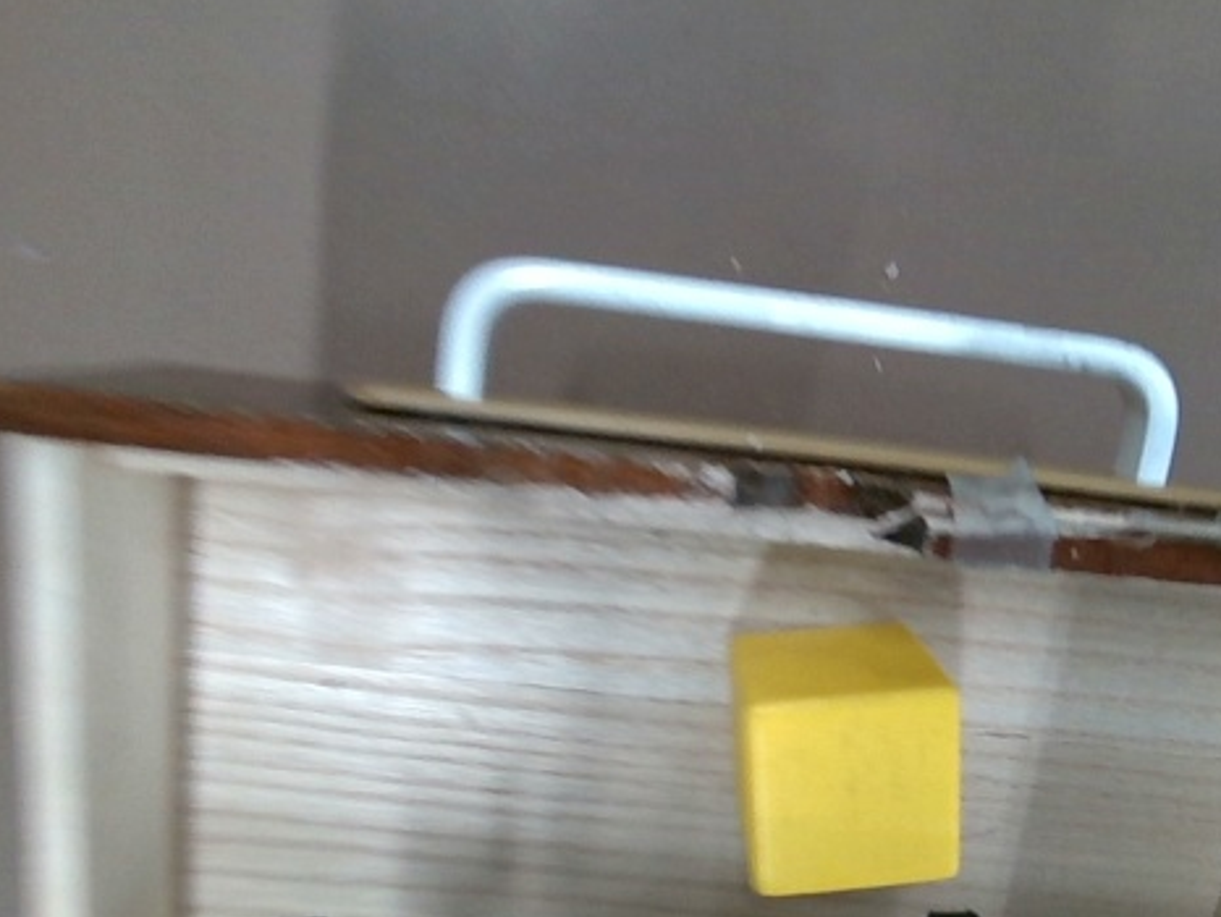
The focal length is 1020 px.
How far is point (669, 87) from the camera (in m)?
0.33
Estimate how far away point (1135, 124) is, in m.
0.34
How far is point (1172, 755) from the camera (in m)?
0.27
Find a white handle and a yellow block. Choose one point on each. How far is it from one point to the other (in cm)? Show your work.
White handle: pixel (496, 286), depth ≈ 21.0 cm
Yellow block: pixel (845, 706), depth ≈ 21.4 cm
Gap across the image ≈ 11.4 cm
Depth gap = 21.4 − 21.0 = 0.4 cm
Total distance = √(gap across the image² + depth gap²) = √(11.4² + 0.4²) = 11.4 cm
